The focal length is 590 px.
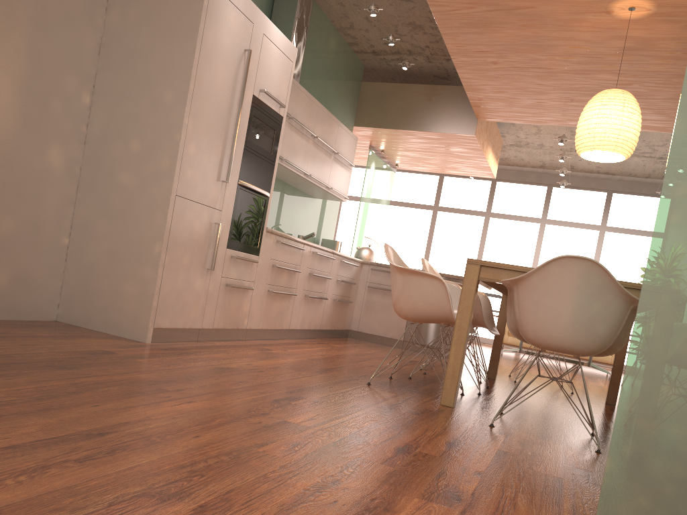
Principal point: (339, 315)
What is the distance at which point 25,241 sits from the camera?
3.47 m

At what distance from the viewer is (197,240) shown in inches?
150

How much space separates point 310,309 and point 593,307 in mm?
3276

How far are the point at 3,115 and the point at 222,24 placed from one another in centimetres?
137

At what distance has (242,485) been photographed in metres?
1.46

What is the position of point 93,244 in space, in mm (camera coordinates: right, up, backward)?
(-1532, 440, -3694)

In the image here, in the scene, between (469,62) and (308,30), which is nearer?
(469,62)

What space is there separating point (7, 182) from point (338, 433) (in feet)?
8.06

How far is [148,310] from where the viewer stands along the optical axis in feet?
11.6

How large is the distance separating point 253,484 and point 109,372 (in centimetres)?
129

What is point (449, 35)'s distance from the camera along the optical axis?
4.98m

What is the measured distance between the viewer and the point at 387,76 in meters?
7.78

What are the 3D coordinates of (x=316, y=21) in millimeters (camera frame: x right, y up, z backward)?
(-237, 3066, -6188)

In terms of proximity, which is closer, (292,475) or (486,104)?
(292,475)

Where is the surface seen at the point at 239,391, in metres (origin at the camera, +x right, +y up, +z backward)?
(-0.44, -0.34, -2.61)

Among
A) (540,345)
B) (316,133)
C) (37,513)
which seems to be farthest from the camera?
(316,133)

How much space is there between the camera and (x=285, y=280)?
5.06 metres

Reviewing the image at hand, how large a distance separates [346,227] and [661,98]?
7407 millimetres

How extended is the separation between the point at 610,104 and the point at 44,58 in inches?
139

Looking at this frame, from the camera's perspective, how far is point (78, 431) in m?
1.65

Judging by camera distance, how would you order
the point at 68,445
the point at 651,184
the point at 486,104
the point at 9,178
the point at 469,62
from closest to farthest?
1. the point at 68,445
2. the point at 9,178
3. the point at 469,62
4. the point at 486,104
5. the point at 651,184

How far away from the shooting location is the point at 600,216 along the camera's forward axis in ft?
34.7

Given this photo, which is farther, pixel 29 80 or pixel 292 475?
pixel 29 80
